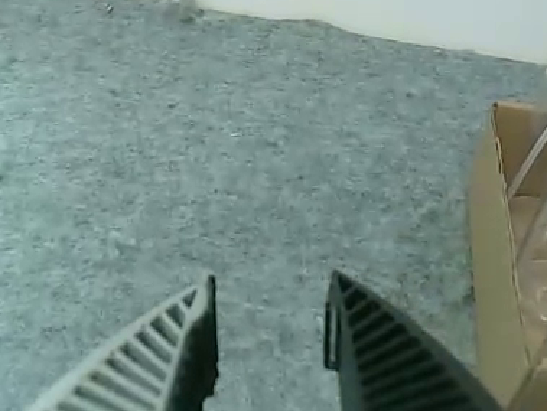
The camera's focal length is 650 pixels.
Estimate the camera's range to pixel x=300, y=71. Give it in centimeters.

44.7 centimeters

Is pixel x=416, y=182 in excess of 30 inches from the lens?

no

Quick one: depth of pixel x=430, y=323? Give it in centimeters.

28.2 centimeters

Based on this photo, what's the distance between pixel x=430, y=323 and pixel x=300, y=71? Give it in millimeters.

224 millimeters

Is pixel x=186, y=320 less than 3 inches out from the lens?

no

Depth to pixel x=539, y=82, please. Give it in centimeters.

45.2 centimeters

